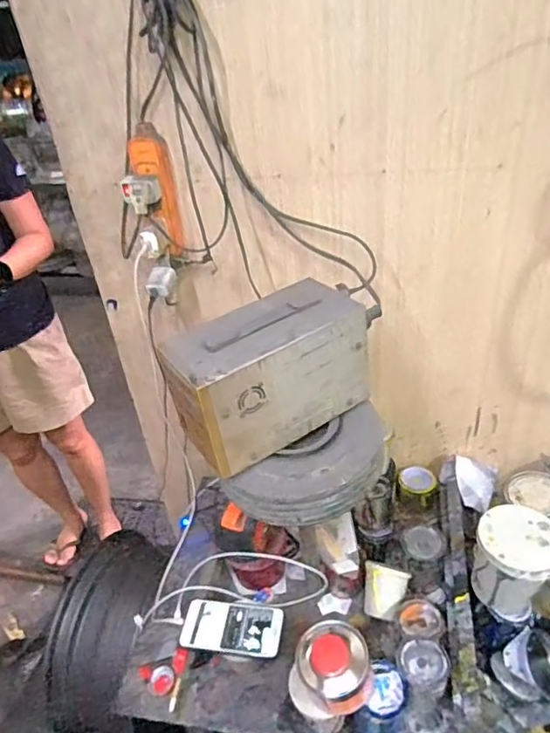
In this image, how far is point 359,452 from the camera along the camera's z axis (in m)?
0.706

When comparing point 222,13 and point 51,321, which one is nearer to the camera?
point 222,13

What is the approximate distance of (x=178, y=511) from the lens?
1.345m

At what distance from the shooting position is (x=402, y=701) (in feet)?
2.469

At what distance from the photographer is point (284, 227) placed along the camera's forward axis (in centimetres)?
89.2

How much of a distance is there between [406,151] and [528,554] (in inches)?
23.55

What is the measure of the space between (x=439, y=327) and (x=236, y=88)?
0.503 m

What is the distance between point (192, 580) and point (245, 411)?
19.30 inches

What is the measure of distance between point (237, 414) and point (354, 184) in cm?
41.7

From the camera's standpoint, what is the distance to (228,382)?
2.065 feet

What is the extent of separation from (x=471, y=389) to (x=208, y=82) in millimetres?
677

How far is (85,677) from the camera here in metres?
1.149

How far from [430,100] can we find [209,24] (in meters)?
0.324

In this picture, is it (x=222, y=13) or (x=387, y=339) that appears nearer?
(x=222, y=13)

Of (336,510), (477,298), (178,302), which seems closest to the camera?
(336,510)

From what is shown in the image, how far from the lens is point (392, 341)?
97.0 cm

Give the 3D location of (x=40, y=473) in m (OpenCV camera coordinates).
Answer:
(-0.696, 0.318, 1.612)

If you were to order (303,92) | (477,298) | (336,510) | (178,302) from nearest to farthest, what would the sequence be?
(336,510) → (303,92) → (477,298) → (178,302)

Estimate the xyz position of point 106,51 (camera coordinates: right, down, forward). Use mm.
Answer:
(-249, -467, 803)

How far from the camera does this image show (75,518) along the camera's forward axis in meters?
1.797

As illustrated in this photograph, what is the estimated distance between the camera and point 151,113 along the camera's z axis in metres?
0.829

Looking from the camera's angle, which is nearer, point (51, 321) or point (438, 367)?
point (438, 367)

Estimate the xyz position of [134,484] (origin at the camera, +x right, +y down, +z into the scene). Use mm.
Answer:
(-517, 433, 1989)
